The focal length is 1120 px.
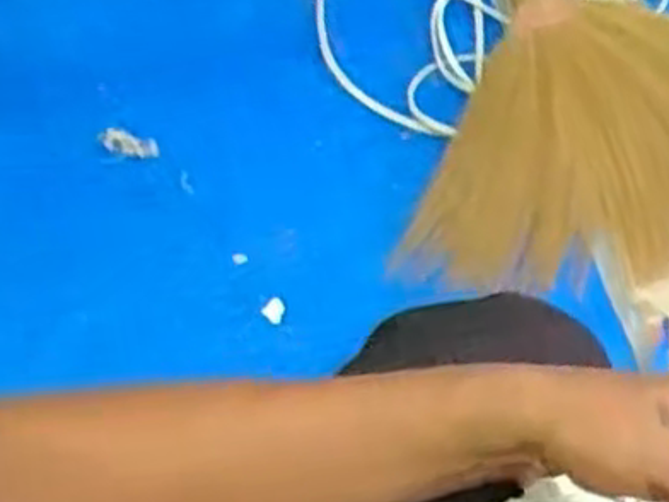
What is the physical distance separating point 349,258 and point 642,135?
370 millimetres

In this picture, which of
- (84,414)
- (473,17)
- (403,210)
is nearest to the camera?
(84,414)

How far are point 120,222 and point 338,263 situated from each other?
9.21 inches

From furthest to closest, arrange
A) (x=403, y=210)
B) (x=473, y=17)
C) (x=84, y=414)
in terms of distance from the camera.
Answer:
(x=473, y=17)
(x=403, y=210)
(x=84, y=414)

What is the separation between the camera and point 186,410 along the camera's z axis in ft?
1.62

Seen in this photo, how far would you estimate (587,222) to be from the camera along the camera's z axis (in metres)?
1.25

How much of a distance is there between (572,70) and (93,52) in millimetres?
548

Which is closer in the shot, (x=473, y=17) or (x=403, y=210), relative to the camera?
(x=403, y=210)

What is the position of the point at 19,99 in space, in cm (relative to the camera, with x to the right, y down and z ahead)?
(-35.3, -17.3, 132.0)

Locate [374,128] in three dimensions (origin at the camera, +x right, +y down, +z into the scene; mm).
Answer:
(43, -131, 1204)

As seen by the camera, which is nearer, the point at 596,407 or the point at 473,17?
the point at 596,407

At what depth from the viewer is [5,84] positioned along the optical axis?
1.32 meters

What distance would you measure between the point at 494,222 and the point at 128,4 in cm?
49.8

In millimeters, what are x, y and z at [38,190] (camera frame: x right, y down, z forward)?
(-308, -66, 1232)

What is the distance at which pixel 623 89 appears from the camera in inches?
47.54

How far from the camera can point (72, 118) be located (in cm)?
130.8

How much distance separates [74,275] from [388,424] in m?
0.72

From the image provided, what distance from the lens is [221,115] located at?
125.9 centimetres

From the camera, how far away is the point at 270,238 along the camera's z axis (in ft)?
3.72

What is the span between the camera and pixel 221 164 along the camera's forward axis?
4.011 feet

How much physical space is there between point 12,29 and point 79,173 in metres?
0.24

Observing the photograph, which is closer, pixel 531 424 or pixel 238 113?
pixel 531 424

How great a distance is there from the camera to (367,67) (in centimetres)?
120.5
